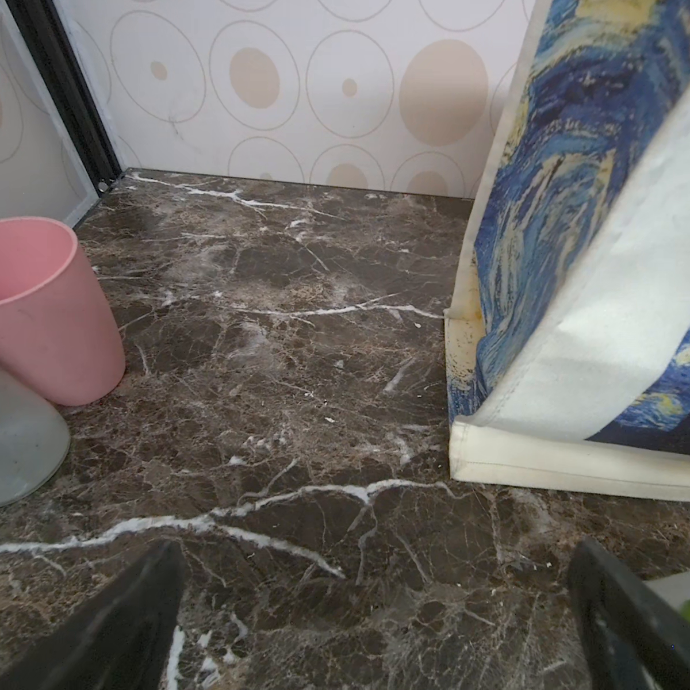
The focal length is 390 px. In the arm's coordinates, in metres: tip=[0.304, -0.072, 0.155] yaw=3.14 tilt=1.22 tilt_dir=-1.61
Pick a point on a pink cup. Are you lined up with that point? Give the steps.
Pink cup: at (8, 281)
Where the gripper would land, going straight down: (349, 650)
Offset right in the image ≈ -0.229 m
Offset up in the image ≈ 0.170 m
Image right, in the arm's axes = (cos(yaw), sin(yaw)) = (cos(3.14), sin(3.14)) = (-1.000, 0.002)
Image up, in the arm's axes = (-sin(yaw), cos(yaw)) = (-0.002, -1.000)
Move = offset right × image right + offset up × image up = -0.229 × (-1.000, 0.002) + 0.170 × (-0.002, -1.000) = (0.229, -0.170) m
New position = tip + move = (0.304, -0.072) + (0.229, -0.170) = (0.533, -0.242) m
Length of the move = √(0.229² + (-0.170)²) = 0.285 m
Lined up (within 0.02 m)? 0.285 ≥ 0.02, so no
